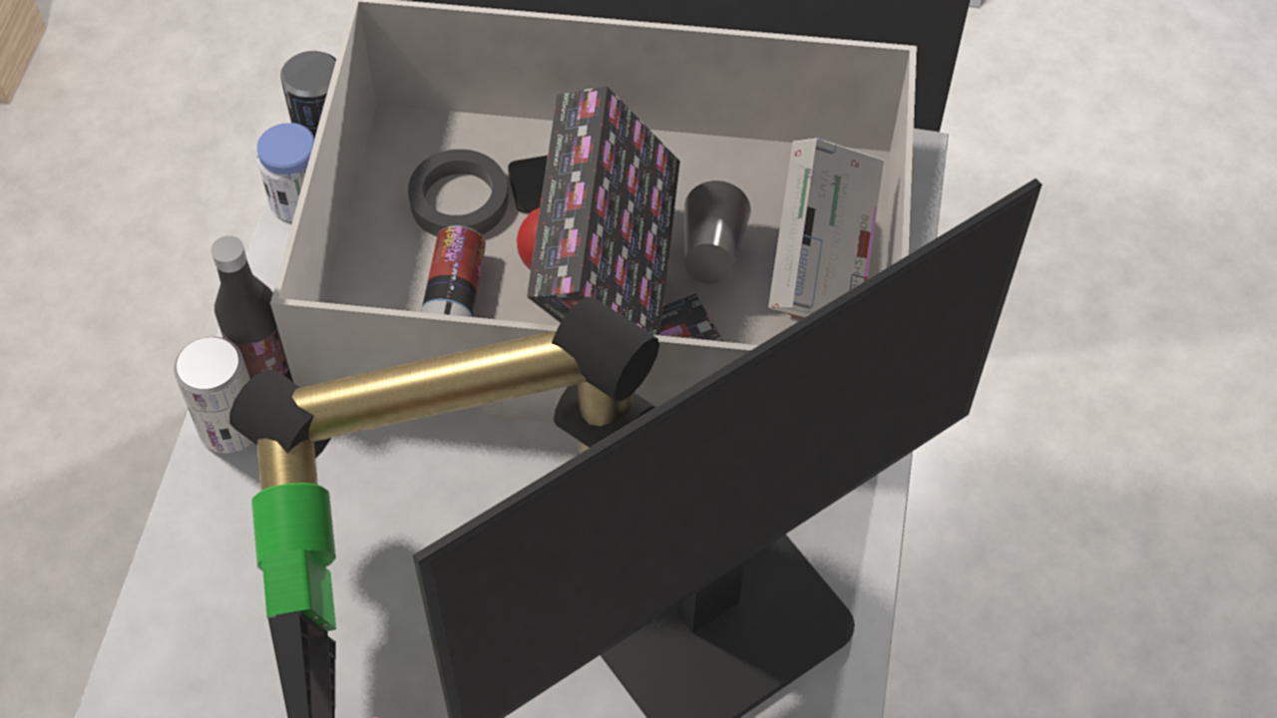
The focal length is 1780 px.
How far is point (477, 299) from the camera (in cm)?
189.9
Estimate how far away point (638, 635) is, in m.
1.684
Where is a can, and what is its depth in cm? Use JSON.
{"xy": [454, 272], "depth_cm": 185.3}
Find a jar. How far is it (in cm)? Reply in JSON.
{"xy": [284, 166], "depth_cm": 187.4}
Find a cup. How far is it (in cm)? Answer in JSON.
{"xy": [713, 229], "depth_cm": 184.3}
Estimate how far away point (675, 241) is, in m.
1.942
